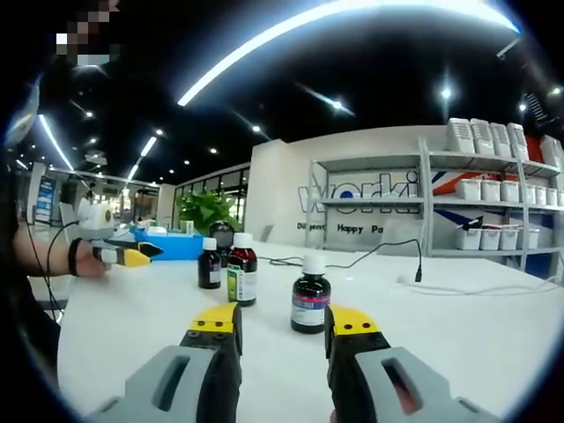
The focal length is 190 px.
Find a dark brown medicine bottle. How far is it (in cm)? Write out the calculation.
Pixel: (241, 262)
Opposite edges: (227, 269), (256, 269)
Size in pixels = 256 - 227 = 29 px
True size ~ 4.4 cm
Depth = focal length * true size / size in pixels = 190 * 4.4 / 29 = 28.8 cm
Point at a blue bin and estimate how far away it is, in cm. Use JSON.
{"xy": [179, 247], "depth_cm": 51.9}
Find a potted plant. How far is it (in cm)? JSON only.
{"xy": [204, 207], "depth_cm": 83.6}
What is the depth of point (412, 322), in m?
0.20
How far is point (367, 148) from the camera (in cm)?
257.7
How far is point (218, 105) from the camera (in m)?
2.53
